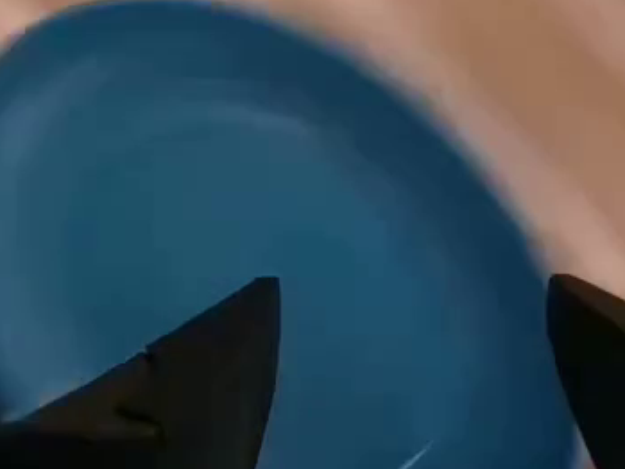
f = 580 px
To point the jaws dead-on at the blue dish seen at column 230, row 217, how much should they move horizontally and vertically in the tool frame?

You'd move 0.058 metres left and 0.023 metres down.

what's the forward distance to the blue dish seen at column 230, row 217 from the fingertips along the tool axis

Looks like 0.095 metres.

